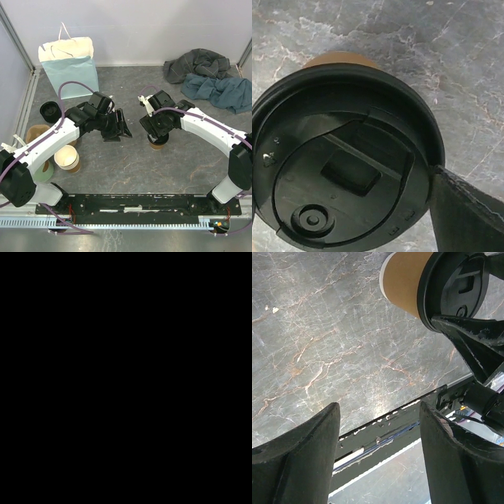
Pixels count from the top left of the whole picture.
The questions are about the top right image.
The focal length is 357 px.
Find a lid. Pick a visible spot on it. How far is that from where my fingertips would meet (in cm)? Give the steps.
Where the fingertips would meet: at (341, 173), depth: about 15.0 cm
Lid: at (326, 140), depth: about 13.2 cm
Forward = object depth - fingertip depth = 13.2 - 15.0 = -1.8 cm
Right of the fingertips: about -0.5 cm
Down from the fingertips: about -1.4 cm
Total distance = sqrt(forward^2 + right^2 + down^2) = sqrt((-1.8)^2 + (-0.5)^2 + (-1.4)^2) = 2.3 cm
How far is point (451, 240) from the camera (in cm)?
11.6
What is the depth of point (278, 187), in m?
0.14
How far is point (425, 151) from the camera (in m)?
0.14
